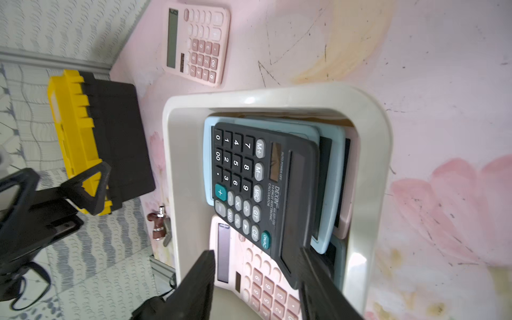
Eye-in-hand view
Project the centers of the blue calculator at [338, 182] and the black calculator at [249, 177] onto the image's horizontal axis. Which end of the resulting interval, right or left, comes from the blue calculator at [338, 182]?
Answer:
right
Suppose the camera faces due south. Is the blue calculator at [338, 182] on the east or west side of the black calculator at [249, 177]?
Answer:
west
